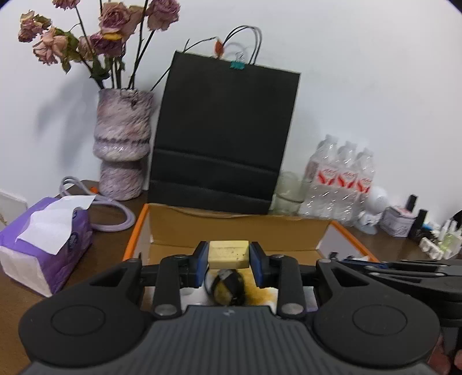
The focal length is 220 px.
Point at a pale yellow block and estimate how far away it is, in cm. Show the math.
Location: (229, 254)
Edge pixels: (228, 240), (228, 269)
Size in the image = 269 − 240 = 29 px
True size ≈ 1.9 cm
Distance = focal length × true size ÷ size in the image = 220 × 1.9 ÷ 29 = 14.4 cm
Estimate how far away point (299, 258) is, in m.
0.361
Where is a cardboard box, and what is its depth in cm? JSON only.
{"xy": [231, 228], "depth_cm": 33.5}
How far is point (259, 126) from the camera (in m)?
0.391
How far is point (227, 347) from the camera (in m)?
0.044
